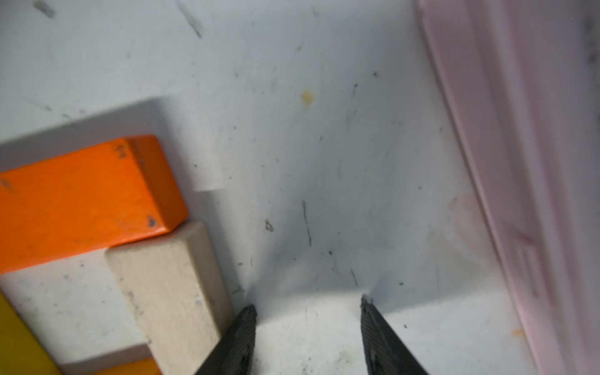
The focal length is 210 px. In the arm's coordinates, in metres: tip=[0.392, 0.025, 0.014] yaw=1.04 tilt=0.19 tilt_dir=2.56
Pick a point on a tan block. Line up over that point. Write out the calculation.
Tan block: pixel (169, 292)
Spot straight below the gripper: (303, 310)
Error right in the picture: about -0.050 m
Error up in the picture: about 0.020 m
Picture right, in the arm's axes = (cos(yaw), sin(yaw)) = (cos(1.04), sin(1.04)) = (0.506, 0.862)
Picture up, in the arm's axes = (-sin(yaw), cos(yaw)) = (-0.862, 0.506)
Move = error right * picture right + error up * picture up = -0.050 * (0.506, 0.862) + 0.020 * (-0.862, 0.506) = (-0.043, -0.033) m
Goal = tip + move = (0.392, 0.025) + (-0.043, -0.033) = (0.349, -0.008) m
Distance to move = sqrt((-0.043)^2 + (-0.033)^2) = 0.054 m
Already lined up (within 0.02 m)? 0.054 >= 0.02, so no
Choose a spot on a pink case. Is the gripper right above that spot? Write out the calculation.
Pink case: pixel (519, 163)
Spot straight below the gripper: (303, 310)
Error right in the picture: about 0.057 m
Error up in the picture: about 0.067 m
Picture right, in the arm's axes = (cos(yaw), sin(yaw)) = (cos(1.04), sin(1.04)) = (0.506, 0.862)
Picture up, in the arm's axes = (-sin(yaw), cos(yaw)) = (-0.862, 0.506)
Move = error right * picture right + error up * picture up = 0.057 * (0.506, 0.862) + 0.067 * (-0.862, 0.506) = (-0.029, 0.083) m
Goal = tip + move = (0.392, 0.025) + (-0.029, 0.083) = (0.363, 0.108) m
Distance to move = sqrt((-0.029)^2 + 0.083^2) = 0.088 m
Lined up (within 0.02 m)? 0.088 >= 0.02, so no
